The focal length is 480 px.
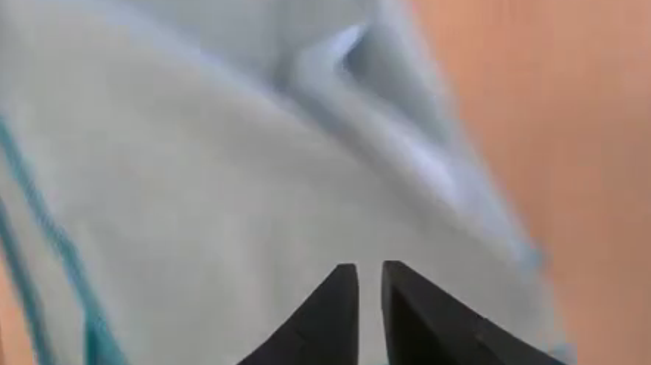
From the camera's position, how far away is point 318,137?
0.553 feet

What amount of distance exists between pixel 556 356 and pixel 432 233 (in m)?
0.062

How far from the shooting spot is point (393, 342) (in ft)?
0.299

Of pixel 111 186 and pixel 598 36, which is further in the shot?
pixel 111 186

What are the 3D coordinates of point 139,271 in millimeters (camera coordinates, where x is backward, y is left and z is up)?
(-183, 72, -35)

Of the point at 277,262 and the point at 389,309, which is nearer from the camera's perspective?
the point at 389,309

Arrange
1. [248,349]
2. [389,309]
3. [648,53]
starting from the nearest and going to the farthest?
[389,309]
[648,53]
[248,349]

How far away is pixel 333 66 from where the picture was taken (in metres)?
0.167

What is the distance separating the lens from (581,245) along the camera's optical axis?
162 mm

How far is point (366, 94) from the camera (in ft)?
0.545

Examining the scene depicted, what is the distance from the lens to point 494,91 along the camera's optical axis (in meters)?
0.163

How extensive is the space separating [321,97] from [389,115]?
2.4 cm

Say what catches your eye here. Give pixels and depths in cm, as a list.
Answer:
- blue towel (186, 183): 17.8 cm

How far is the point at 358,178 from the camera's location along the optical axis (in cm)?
16.8

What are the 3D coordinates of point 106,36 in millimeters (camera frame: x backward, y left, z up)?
(-175, 80, 53)

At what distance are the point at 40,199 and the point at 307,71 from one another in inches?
4.57

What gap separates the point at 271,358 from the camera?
0.062 m

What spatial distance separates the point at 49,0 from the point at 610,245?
0.216 metres
